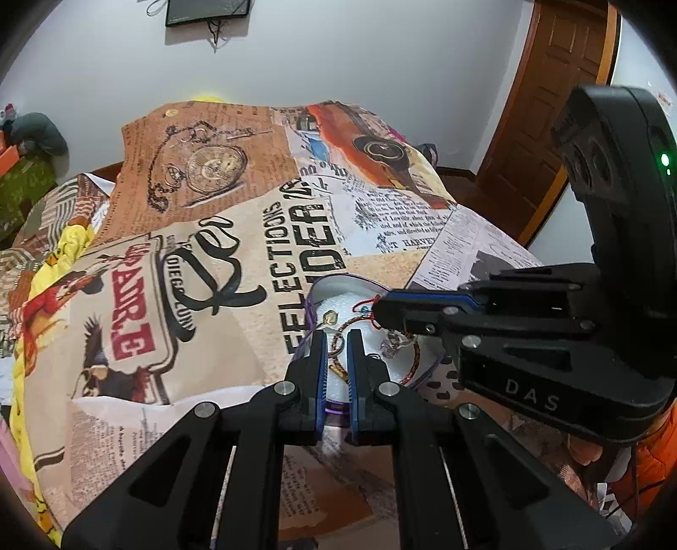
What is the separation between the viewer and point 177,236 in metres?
0.329

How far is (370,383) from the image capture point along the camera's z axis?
0.084m

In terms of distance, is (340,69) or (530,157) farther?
(530,157)

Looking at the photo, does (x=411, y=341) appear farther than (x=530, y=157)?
No

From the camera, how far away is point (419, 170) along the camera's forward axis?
64.0 centimetres

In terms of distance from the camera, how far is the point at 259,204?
31.0cm

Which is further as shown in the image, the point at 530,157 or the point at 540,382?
the point at 530,157

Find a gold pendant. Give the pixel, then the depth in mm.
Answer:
(330, 318), 170 mm

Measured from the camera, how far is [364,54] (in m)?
1.054

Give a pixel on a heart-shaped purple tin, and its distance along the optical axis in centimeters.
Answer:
[339,281], 18.9 centimeters

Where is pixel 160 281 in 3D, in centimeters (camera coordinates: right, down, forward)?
(-16.0, 0.8, 19.3)

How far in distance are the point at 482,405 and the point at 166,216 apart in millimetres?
503

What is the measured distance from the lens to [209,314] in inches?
7.17

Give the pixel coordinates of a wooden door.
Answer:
(550,97)

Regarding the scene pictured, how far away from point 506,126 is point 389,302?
7.197ft

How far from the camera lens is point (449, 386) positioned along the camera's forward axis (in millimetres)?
165

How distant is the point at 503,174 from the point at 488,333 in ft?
7.061

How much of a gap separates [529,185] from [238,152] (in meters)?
1.903

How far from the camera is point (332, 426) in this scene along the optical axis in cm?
13.5

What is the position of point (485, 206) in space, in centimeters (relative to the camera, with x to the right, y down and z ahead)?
(114.2, -51.6, 176.3)
